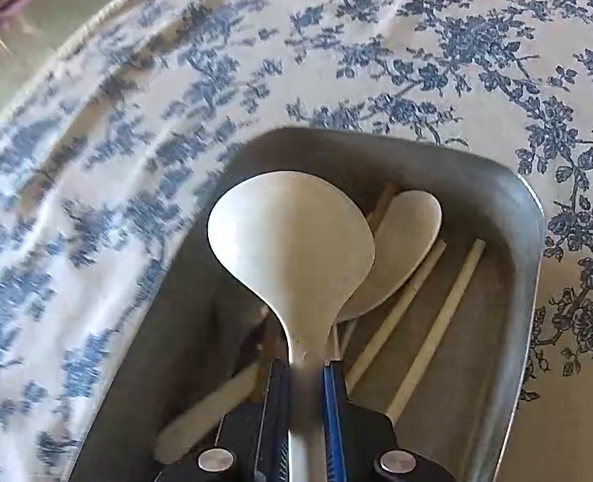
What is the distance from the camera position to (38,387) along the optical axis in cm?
19.5

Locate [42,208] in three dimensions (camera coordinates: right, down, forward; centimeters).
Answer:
(-17.7, -2.5, 27.0)

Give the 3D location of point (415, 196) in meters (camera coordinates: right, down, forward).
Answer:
(0.049, -0.019, 0.179)

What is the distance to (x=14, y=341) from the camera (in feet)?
0.704

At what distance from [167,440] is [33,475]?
0.088m

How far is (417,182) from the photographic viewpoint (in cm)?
17.4

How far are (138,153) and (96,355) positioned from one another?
13.9cm

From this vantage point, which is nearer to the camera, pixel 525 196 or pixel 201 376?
pixel 525 196

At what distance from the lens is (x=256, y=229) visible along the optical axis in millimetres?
126

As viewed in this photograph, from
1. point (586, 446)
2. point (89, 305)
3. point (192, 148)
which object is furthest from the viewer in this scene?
point (192, 148)

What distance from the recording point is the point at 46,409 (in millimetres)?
186

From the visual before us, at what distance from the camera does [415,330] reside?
174mm

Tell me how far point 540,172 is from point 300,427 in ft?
0.604

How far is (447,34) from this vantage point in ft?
0.956

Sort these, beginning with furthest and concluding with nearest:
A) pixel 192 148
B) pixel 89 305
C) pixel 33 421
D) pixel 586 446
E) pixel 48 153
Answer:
pixel 48 153
pixel 192 148
pixel 89 305
pixel 33 421
pixel 586 446

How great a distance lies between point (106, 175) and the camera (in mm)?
272

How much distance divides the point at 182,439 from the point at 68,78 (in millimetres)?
371

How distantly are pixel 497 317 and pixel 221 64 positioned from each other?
0.264m

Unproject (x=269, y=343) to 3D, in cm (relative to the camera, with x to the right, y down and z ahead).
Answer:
(-1.1, 4.2, 17.5)

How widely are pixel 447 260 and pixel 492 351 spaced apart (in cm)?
4.6

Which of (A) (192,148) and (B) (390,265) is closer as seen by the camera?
(B) (390,265)

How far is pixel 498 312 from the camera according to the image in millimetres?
170

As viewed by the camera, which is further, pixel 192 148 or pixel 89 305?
pixel 192 148
